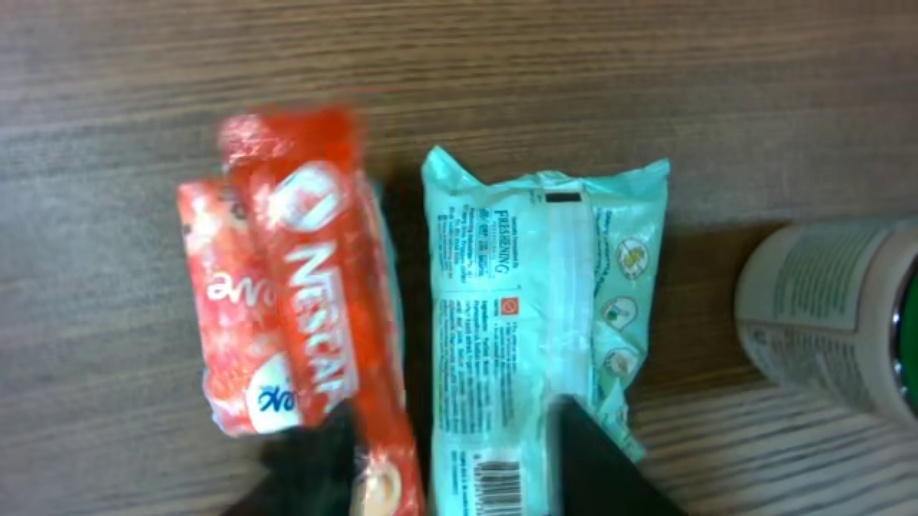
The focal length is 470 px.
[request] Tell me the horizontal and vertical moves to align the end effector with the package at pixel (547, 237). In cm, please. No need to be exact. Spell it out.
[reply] Right: three centimetres, up: two centimetres
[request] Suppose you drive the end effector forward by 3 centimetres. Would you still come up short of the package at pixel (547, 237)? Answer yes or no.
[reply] Yes
